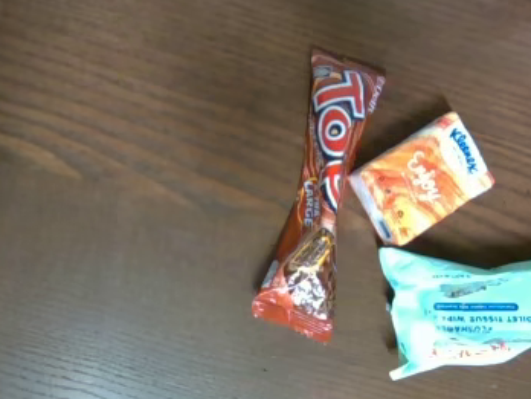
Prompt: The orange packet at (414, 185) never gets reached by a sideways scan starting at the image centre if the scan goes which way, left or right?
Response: Left.

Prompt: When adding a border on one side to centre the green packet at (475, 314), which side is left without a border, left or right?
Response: Left.

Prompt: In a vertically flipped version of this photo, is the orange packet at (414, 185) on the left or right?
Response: Right.

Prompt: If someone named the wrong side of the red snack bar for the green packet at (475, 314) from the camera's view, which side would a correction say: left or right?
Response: Right.

